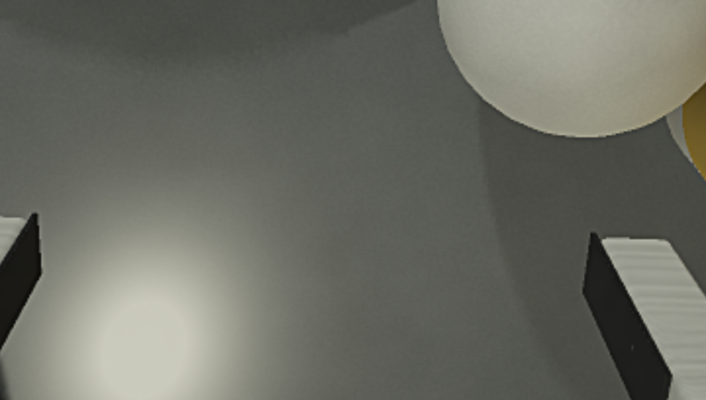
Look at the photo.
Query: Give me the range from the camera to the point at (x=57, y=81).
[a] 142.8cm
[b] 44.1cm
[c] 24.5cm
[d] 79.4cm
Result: c
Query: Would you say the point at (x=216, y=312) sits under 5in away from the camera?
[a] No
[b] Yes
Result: a
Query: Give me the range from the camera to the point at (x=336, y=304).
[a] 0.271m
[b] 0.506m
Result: a
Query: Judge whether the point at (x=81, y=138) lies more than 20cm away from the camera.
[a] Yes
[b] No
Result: a
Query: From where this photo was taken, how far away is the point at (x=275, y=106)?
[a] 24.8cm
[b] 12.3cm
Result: a
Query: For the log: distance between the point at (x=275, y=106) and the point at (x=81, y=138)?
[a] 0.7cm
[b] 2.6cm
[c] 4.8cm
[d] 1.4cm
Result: c
